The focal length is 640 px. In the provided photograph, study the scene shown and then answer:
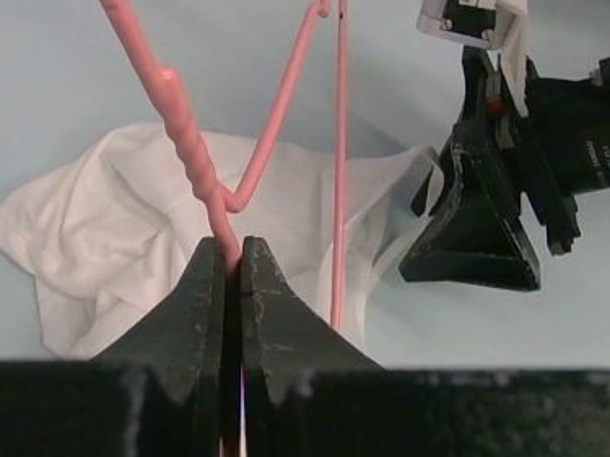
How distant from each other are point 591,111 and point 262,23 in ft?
0.811

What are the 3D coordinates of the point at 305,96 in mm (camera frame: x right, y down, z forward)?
(0, -95, 454)

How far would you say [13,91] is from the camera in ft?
1.364

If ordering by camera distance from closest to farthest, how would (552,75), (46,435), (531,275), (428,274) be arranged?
(46,435) < (531,275) < (428,274) < (552,75)

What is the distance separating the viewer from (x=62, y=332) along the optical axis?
1.236 feet

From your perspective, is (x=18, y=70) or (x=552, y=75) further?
(x=552, y=75)

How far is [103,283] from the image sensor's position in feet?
1.272

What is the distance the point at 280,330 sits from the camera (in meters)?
0.091

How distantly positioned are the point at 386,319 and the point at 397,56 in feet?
0.650

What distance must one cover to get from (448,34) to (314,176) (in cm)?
15.9

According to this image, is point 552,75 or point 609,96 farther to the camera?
point 552,75

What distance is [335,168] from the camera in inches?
17.17

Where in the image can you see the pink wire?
(339, 108)

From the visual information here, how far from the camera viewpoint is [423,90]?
0.474 metres

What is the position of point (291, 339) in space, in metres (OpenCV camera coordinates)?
(-0.002, 0.015, 0.088)

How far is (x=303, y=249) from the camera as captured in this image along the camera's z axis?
42.0cm

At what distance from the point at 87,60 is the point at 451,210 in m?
0.271

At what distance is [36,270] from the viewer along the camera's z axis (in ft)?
1.256
